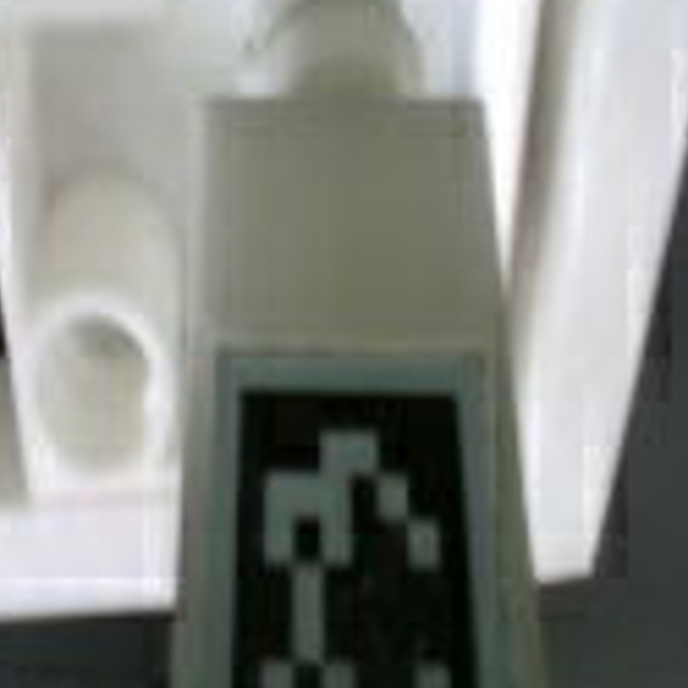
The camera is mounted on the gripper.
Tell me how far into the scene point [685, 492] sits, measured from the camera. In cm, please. 25.5
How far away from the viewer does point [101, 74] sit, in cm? 18.4
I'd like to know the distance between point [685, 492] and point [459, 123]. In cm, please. 19.1
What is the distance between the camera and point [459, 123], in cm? 8.7
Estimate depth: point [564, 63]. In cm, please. 16.9
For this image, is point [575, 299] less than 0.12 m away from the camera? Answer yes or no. No.
